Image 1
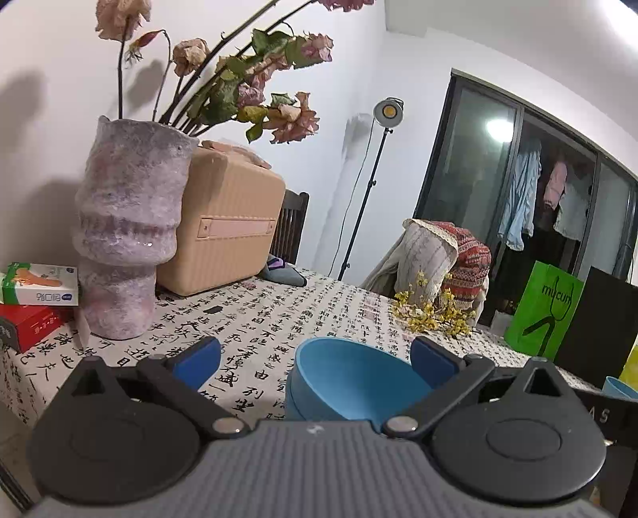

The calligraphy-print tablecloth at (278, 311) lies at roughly 54.4 centimeters from the camera.
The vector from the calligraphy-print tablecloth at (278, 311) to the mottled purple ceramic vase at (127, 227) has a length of 33.8 centimeters.
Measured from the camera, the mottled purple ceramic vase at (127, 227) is 25.2 centimeters away.
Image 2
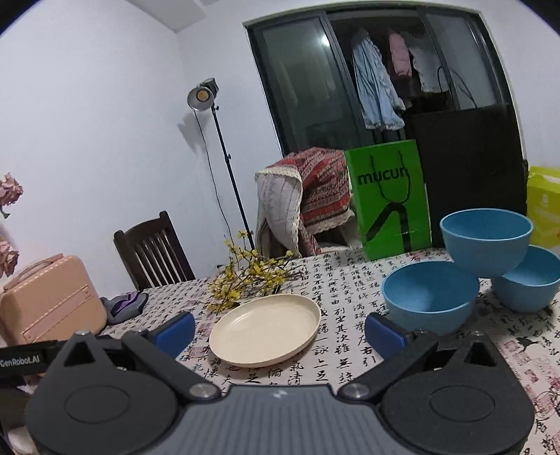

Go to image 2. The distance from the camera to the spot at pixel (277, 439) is 4.0 centimeters.
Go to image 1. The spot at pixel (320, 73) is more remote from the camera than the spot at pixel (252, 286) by 45.5 centimeters.
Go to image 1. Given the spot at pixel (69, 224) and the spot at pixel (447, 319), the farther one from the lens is the spot at pixel (447, 319).
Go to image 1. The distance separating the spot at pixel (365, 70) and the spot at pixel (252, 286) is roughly 182.0 centimeters.
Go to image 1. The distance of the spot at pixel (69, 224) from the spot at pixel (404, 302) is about 80.8 centimeters.
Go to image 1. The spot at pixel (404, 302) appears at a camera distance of 82.3 centimeters.
